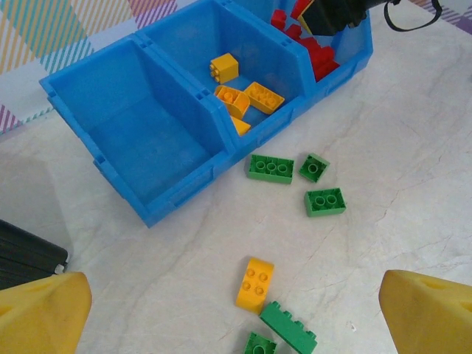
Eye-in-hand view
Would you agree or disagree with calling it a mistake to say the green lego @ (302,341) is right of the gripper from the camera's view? Disagree.
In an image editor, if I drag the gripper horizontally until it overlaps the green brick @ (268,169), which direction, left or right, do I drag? Right.
